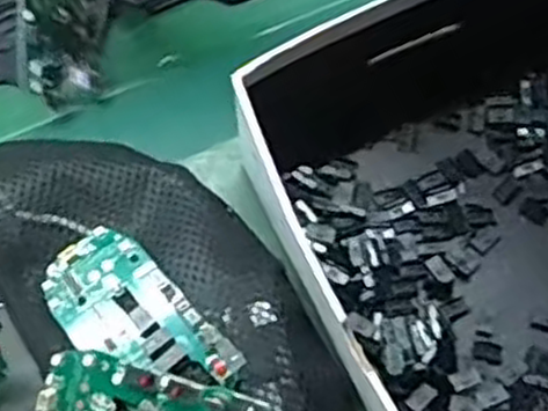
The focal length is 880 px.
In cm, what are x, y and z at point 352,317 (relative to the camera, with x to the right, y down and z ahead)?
(3.6, 5.1, 39.7)

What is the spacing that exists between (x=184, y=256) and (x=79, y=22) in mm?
139

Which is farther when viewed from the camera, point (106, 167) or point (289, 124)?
point (289, 124)

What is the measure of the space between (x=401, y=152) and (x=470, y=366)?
0.110 m

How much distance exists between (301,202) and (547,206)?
0.390ft

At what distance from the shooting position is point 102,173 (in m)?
0.394

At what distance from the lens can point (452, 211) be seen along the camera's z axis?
42.5 cm

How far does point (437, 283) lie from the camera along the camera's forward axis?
411mm

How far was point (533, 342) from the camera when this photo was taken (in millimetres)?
402

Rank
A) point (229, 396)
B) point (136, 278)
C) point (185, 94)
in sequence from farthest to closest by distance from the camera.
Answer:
point (185, 94) > point (136, 278) > point (229, 396)

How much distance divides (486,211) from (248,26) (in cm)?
16.2

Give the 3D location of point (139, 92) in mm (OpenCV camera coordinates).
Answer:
(-71, -60, 459)

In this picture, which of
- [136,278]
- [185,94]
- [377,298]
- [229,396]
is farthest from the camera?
[185,94]

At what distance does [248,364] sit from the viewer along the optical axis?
363 mm

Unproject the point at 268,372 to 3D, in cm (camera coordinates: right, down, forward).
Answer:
(-0.2, 6.9, 36.4)

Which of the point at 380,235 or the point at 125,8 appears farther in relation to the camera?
the point at 125,8

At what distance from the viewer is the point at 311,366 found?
36.9 cm

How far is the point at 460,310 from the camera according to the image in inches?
16.02

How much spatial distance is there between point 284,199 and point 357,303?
0.087 m

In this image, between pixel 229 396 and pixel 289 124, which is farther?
pixel 289 124

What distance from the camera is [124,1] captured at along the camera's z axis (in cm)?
47.8

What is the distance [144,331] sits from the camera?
358 mm

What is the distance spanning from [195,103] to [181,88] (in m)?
0.013
